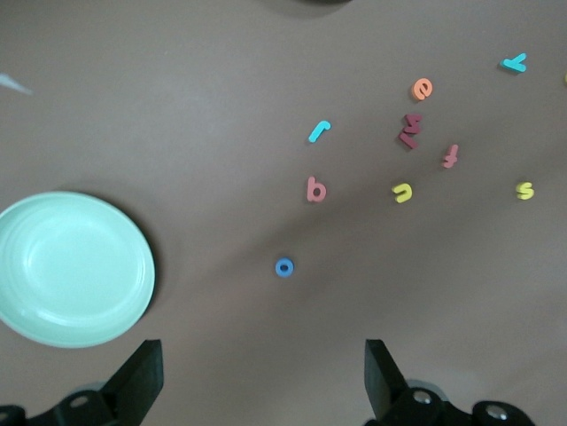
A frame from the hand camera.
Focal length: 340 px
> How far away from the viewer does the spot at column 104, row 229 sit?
0.425m
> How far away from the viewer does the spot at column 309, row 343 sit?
0.503m
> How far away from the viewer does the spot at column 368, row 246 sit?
0.487m
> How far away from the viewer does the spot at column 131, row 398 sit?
0.120m
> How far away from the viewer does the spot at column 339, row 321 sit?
0.503m
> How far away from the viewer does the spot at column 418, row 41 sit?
0.443m
